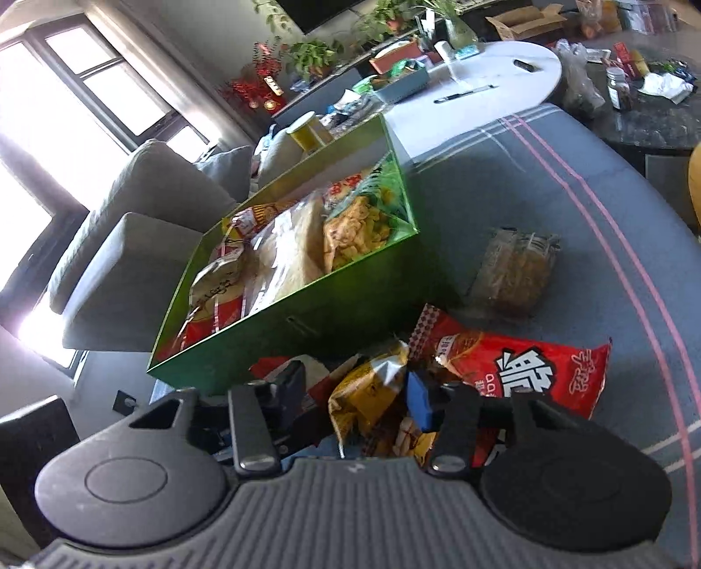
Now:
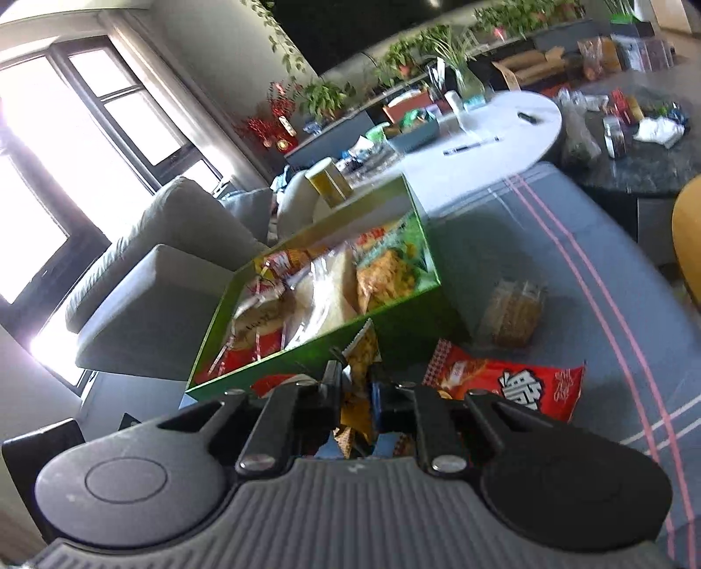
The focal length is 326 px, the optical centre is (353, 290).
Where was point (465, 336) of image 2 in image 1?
[453, 299]
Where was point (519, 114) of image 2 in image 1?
[516, 61]
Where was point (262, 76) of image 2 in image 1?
[246, 39]
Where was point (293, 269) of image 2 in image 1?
[259, 226]
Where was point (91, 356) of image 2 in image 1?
[75, 337]
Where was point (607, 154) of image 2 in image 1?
[611, 105]
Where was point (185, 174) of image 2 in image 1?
[167, 140]
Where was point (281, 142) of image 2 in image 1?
[268, 103]
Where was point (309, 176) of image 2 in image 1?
[291, 131]
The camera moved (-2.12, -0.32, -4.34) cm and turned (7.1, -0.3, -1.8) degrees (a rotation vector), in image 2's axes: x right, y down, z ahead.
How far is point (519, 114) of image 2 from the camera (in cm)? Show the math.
Same point in image 1: (516, 61)
Lens distortion: too large to triangulate
Depth: about 59.3 cm
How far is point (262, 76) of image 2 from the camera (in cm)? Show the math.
Same point in image 1: (246, 39)
Lens distortion: too large to triangulate
Depth: about 179.7 cm
